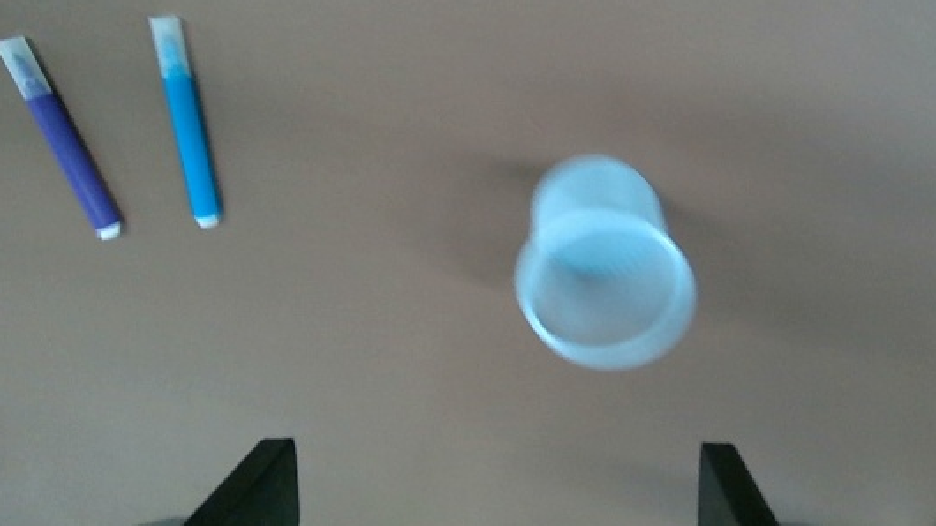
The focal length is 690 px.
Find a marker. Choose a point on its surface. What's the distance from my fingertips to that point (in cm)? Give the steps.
Where the fingertips would meet: at (506, 459), depth ~ 16.4 cm
Marker: at (46, 110), depth ~ 41.3 cm
Ahead = object depth - fingertip depth = 41.3 - 16.4 = 24.9 cm
Right of the fingertips ~ -29.8 cm
Down from the fingertips ~ -12.1 cm
Distance = sqrt(ahead**2 + right**2 + down**2) = sqrt(24.9**2 + (-29.8)**2 + (-12.1)**2) = 40.7 cm
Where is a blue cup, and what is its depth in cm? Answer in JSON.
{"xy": [604, 279], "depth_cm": 44.5}
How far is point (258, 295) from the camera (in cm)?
47.5
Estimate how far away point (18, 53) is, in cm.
40.2
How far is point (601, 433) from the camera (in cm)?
51.9
